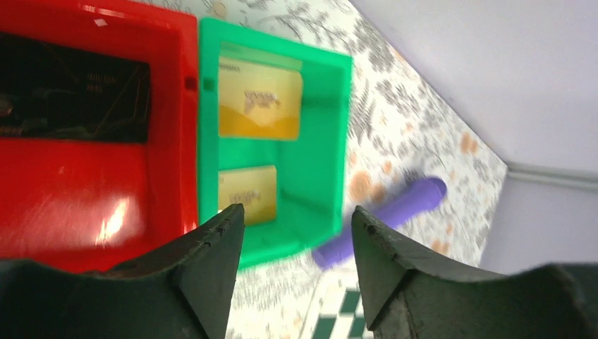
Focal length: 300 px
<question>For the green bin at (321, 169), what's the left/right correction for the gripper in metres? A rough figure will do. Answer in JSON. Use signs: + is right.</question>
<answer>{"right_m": 0.02}</answer>
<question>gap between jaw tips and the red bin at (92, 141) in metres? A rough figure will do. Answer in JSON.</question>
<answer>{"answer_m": 0.13}</answer>
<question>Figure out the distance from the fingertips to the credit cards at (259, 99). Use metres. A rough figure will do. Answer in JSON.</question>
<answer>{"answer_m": 0.12}</answer>
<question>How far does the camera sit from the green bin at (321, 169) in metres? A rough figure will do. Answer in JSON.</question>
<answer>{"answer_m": 0.25}</answer>
